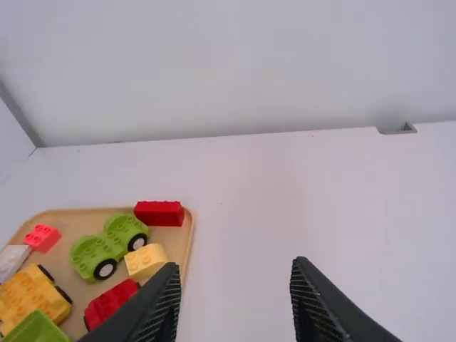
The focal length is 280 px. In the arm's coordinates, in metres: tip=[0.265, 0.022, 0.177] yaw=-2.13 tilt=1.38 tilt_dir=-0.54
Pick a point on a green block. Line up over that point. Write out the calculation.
Green block: pixel (36, 329)
Where the gripper would land: below the picture
Gap right in the picture ≈ -0.216 m
Gap up in the picture ≈ 0.070 m
Picture right, in the arm's axes = (cos(yaw), sin(yaw)) = (cos(-2.13), sin(-2.13)) = (-0.531, -0.848)
Picture up, in the arm's axes = (-sin(yaw), cos(yaw)) = (0.848, -0.531)
Move = gap right × picture right + gap up × picture up = -0.216 × (-0.531, -0.848) + 0.070 × (0.848, -0.531) = (0.174, 0.146) m
New position = tip + move = (0.265, 0.022) + (0.174, 0.146) = (0.439, 0.168) m
Distance to move = √(0.174² + 0.146²) = 0.227 m
Lined up before the move (within 0.02 m)? 0.227 ≥ 0.02, so no
